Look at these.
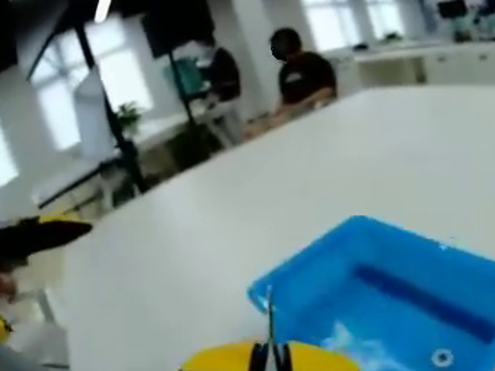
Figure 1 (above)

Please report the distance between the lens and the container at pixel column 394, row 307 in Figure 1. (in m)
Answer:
0.21
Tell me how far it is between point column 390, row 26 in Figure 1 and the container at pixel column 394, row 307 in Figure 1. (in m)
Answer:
6.48
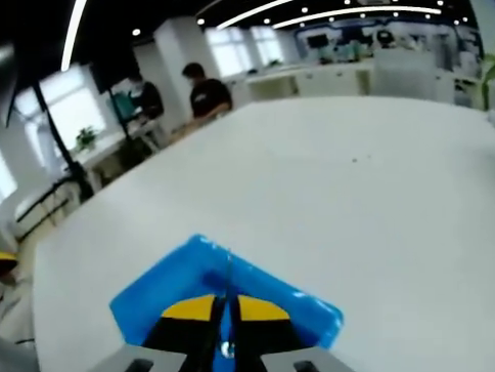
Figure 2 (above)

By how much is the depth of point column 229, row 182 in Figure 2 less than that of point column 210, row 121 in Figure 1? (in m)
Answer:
1.99
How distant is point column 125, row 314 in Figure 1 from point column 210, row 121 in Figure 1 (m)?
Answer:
2.20
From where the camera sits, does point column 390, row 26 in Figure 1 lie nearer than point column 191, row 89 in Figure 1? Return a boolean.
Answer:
False
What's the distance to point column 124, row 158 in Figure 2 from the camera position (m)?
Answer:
2.37
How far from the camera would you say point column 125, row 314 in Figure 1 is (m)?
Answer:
0.32
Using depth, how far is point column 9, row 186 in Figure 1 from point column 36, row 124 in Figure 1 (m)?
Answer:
0.88
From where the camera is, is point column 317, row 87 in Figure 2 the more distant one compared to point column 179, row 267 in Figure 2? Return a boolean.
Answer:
True
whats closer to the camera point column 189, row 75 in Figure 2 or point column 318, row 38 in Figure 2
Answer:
point column 189, row 75 in Figure 2
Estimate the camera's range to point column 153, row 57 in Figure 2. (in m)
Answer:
3.55
